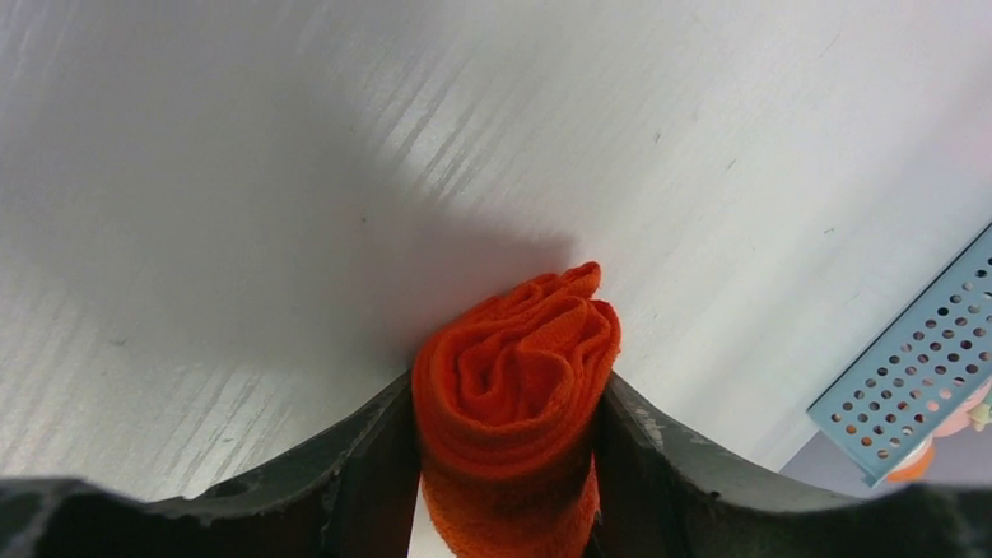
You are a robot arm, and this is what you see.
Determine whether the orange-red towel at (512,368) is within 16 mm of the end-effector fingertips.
No
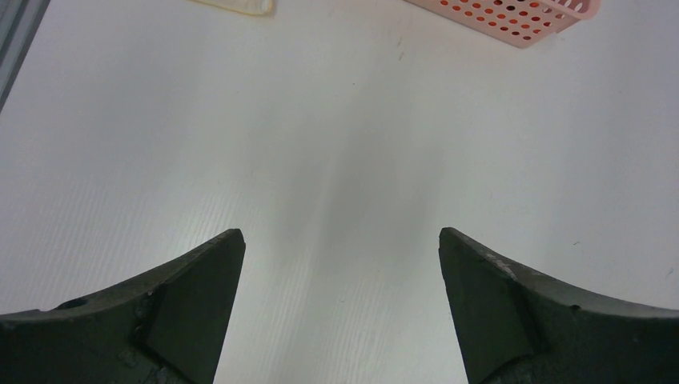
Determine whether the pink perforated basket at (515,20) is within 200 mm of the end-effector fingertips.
No
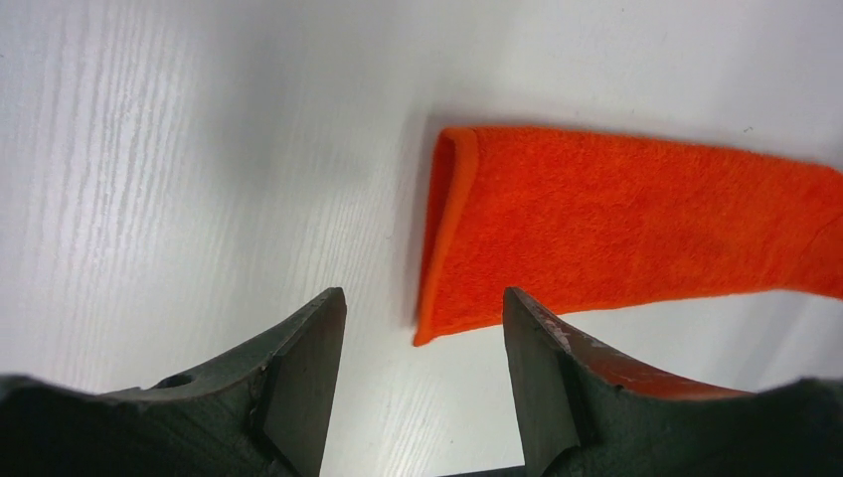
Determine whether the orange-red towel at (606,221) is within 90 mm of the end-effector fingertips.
No
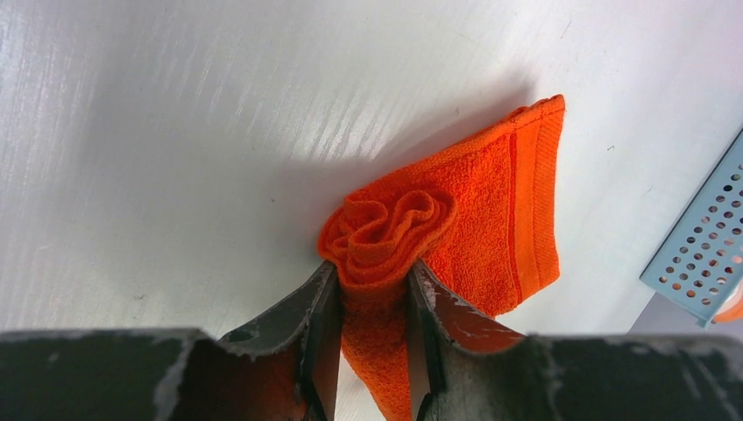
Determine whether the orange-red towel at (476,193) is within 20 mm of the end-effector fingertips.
No
